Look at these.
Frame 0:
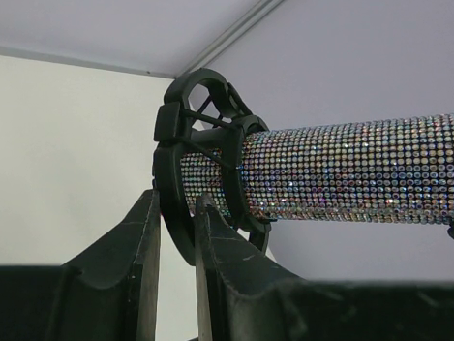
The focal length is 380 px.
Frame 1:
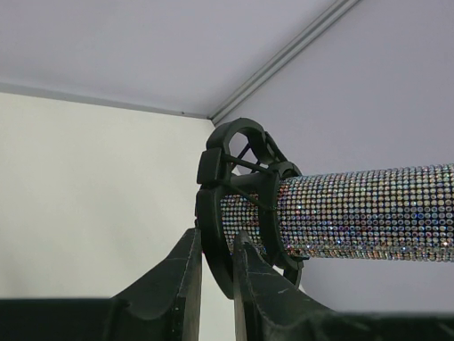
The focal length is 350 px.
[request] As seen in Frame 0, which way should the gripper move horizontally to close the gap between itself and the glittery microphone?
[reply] Right
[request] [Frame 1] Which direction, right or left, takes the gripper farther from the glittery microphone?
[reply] Left
